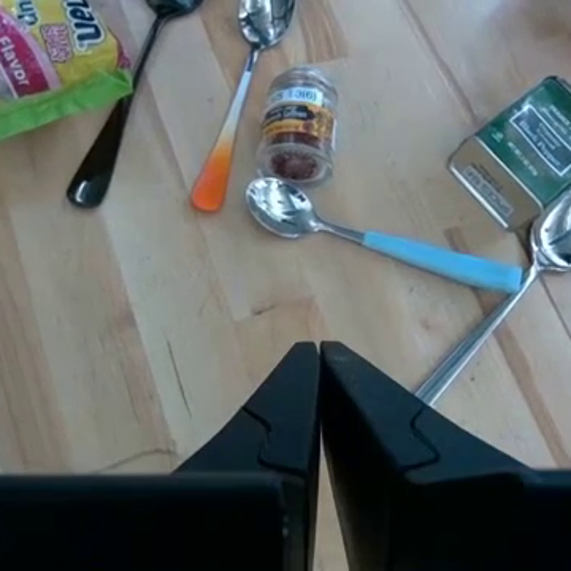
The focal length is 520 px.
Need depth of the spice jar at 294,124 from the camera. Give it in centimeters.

25.7 centimeters.

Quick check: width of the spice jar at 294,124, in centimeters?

3.7 centimeters.

